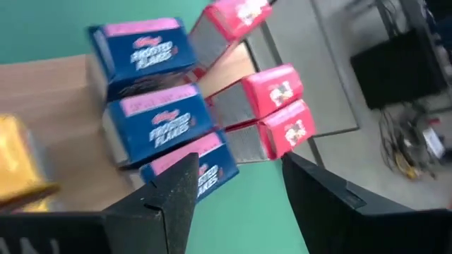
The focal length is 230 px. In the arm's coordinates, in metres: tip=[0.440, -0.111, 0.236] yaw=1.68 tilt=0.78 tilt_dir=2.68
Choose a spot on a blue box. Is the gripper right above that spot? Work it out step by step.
Blue box: at (143, 57)
Where the gripper would land: (158, 179)
Offset right in the picture: about -0.045 m
Offset up in the picture: about 0.078 m
Picture right, in the arm's axes = (cos(yaw), sin(yaw)) = (cos(1.68), sin(1.68)) = (-0.109, 0.994)
Picture up, in the arm's axes = (-sin(yaw), cos(yaw)) = (-0.994, -0.109)
Move = offset right * picture right + offset up * picture up = -0.045 * (-0.109, 0.994) + 0.078 * (-0.994, -0.109) = (-0.073, -0.053) m
Target = tip + move = (0.440, -0.111) + (-0.073, -0.053) = (0.367, -0.164) m
Length of the move = sqrt((-0.073)^2 + (-0.053)^2) = 0.090 m
Lined up (within 0.02 m)? 0.090 >= 0.02, so no
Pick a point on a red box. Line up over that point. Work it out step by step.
Red box: at (261, 140)
Where the gripper would land: (158, 179)
Offset right in the picture: about 0.067 m
Offset up in the picture: about 0.032 m
Picture right, in the arm's axes = (cos(yaw), sin(yaw)) = (cos(1.68), sin(1.68)) = (-0.109, 0.994)
Picture up, in the arm's axes = (-sin(yaw), cos(yaw)) = (-0.994, -0.109)
Move = offset right * picture right + offset up * picture up = 0.067 * (-0.109, 0.994) + 0.032 * (-0.994, -0.109) = (-0.039, 0.063) m
Target = tip + move = (0.440, -0.111) + (-0.039, 0.063) = (0.401, -0.048) m
Length of the move = sqrt((-0.039)^2 + 0.063^2) = 0.074 m
Already lined up (within 0.02 m)? 0.074 >= 0.02, so no
